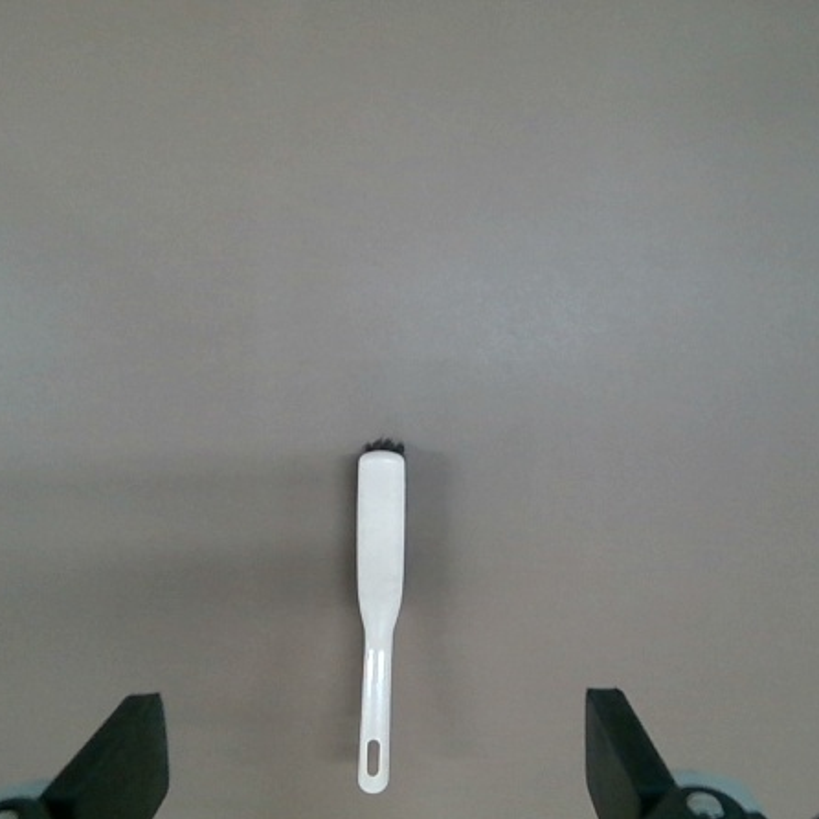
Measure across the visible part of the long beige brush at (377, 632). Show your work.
Actual size ≈ 28.7 cm
Endpoints: (372, 794), (383, 449)
Apparent size = √((383 - 372)² + (794 - 449)²) = 345 px
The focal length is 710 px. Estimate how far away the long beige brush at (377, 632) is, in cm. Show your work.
Depth = focal length · actual size / apparent size = 710 · 28.7 / 345 = 59.1 cm
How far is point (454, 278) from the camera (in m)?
0.61
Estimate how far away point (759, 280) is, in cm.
61.5
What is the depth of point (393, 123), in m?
0.60
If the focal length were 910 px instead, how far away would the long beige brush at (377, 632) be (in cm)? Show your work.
Depth = focal length · actual size / apparent size = 910 · 28.7 / 345 = 75.7 cm
